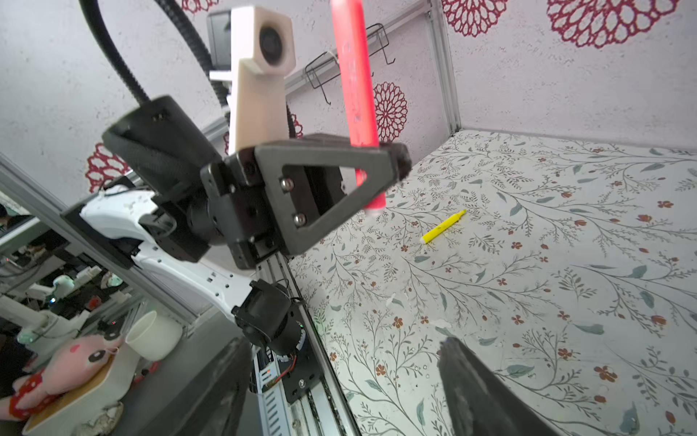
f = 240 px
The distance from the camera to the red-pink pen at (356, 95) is 12 cm.
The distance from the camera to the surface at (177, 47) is 50 cm.
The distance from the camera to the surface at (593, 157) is 51 cm.
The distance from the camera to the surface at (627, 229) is 38 cm.
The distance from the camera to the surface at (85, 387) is 52 cm.
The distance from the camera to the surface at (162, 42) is 49 cm.
